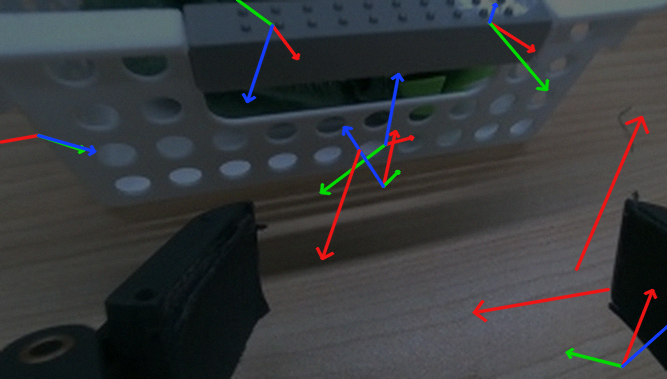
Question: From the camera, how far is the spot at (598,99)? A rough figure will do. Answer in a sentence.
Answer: The spot at (598,99) appears at a camera distance of 20 centimetres.

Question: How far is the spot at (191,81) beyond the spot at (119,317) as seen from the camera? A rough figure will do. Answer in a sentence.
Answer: Subtracting the depth of the spot at (119,317) from that of the spot at (191,81) gives 5 centimetres.

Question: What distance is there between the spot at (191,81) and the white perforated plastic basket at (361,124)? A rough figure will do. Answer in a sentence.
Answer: Going straight from the spot at (191,81) to the white perforated plastic basket at (361,124) covers 5 centimetres.

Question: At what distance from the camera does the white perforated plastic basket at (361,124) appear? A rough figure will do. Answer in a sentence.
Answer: The white perforated plastic basket at (361,124) appears at a camera distance of 15 centimetres.

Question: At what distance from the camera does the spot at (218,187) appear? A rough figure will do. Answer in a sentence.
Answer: The camera is separated from the spot at (218,187) by 16 centimetres.

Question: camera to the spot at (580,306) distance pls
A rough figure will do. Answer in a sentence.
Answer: The spot at (580,306) has a depth from the camera of 15 centimetres.

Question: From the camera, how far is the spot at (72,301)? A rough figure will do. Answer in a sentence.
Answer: The camera is separated from the spot at (72,301) by 14 centimetres.

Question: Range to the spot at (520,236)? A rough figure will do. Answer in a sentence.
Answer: The camera sees the spot at (520,236) at a depth of 16 centimetres.

